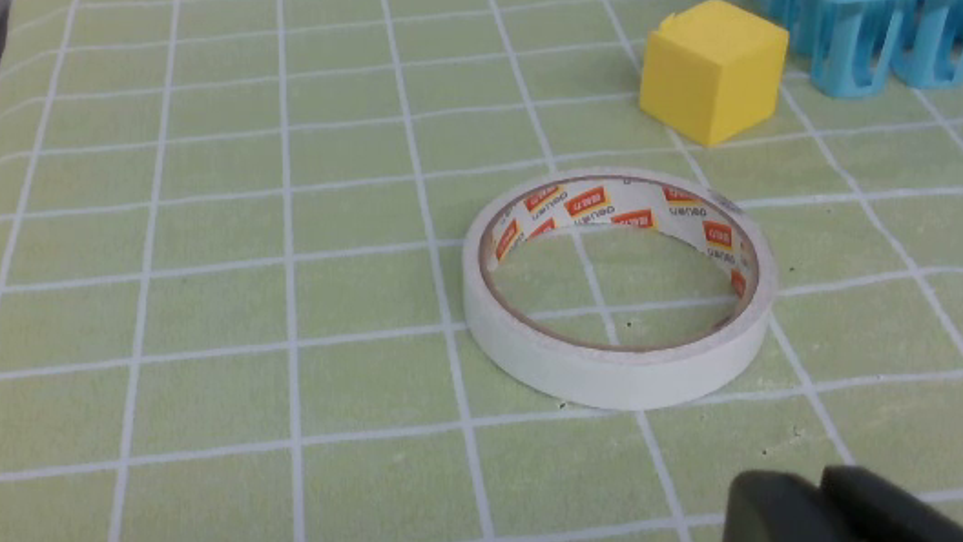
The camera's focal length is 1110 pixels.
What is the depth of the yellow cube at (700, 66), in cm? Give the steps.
True span ≈ 5.3 cm
Edges: (648, 41), (775, 101)
Span in the image = √((775 - 648)² + (101 - 41)²) = 140 px
Depth = focal length · true span / span in the image = 1110 · 5.3 / 140 = 42.0 cm
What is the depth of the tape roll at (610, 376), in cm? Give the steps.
True span ≈ 9.1 cm
Edges: (464, 289), (776, 289)
Span in the image = 776 - 464 = 312 px
Depth = focal length · true span / span in the image = 1110 · 9.1 / 312 = 32.4 cm
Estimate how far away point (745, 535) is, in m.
0.107
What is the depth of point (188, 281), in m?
0.374
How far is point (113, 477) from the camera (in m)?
0.311
